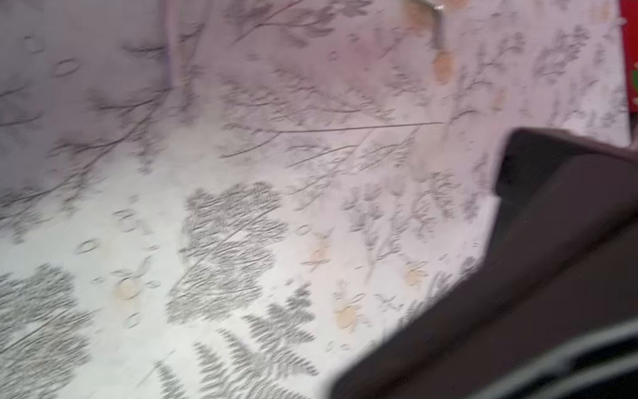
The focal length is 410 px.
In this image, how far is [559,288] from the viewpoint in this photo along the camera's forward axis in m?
0.06

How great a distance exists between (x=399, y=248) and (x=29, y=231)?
0.627ft

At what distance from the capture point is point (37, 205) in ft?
0.54

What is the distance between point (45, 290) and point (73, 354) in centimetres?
2.7

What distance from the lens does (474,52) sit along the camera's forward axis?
29.2cm

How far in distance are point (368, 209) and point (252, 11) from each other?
0.12 m

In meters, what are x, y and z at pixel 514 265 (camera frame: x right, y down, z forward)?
(0.032, 0.010, 0.064)

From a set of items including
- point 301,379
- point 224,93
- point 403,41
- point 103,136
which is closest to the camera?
point 103,136

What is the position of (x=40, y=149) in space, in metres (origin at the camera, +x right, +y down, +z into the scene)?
(-0.102, -0.016, 0.164)

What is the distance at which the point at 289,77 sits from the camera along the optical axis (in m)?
0.22

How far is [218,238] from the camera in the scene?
0.20 metres

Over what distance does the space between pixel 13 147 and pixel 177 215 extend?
0.06m

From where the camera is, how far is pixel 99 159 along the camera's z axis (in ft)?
0.57

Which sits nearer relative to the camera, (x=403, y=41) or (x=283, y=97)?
(x=283, y=97)

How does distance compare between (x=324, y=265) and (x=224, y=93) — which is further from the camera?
(x=324, y=265)

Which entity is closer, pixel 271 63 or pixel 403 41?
pixel 271 63

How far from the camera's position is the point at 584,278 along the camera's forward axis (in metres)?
0.06

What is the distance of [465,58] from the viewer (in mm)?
287

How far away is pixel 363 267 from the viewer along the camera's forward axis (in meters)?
0.25

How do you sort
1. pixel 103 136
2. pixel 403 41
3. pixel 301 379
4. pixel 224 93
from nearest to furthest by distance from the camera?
pixel 103 136 < pixel 224 93 < pixel 301 379 < pixel 403 41

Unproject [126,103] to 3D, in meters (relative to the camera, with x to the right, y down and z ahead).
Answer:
(-0.077, -0.036, 0.178)

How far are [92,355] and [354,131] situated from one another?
163mm

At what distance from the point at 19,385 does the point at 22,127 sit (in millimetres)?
92
